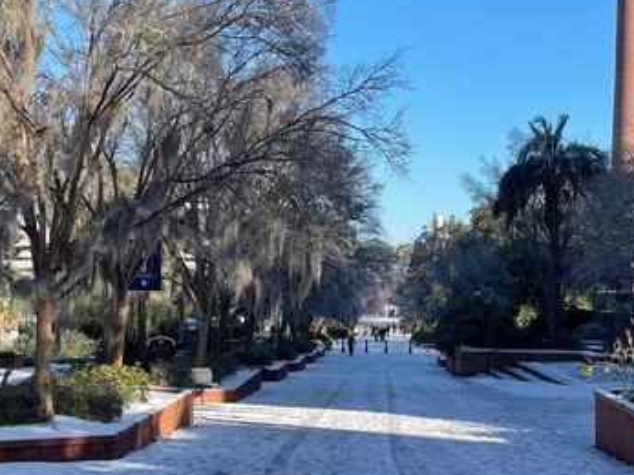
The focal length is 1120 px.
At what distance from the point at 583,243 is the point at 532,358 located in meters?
4.61

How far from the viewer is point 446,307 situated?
4750cm

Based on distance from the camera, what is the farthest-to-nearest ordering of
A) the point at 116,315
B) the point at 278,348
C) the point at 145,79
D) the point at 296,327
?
the point at 296,327 > the point at 278,348 > the point at 116,315 > the point at 145,79

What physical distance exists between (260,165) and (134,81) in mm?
3432

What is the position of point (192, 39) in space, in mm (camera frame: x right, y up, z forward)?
(-1519, 2454, 14185)

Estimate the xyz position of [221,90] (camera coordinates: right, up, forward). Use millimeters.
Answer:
(-1283, 2016, 15658)

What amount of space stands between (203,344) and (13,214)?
1150 cm

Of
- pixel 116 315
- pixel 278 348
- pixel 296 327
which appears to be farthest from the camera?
pixel 296 327

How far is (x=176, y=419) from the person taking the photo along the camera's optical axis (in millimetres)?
17663

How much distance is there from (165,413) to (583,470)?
21.7 feet

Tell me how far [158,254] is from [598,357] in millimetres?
19164

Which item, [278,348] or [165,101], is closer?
[165,101]

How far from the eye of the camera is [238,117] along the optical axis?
57.1 feet

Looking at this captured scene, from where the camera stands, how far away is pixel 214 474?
12276mm

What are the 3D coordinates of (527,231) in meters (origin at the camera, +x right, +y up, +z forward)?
(8.62, 0.26, 45.37)

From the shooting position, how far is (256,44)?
609 inches

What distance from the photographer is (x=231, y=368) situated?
3030 cm

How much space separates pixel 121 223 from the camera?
619 inches

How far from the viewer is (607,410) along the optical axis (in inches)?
577

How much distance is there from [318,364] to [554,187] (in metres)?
17.2

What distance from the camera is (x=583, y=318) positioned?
147ft

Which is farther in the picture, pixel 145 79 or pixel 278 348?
pixel 278 348
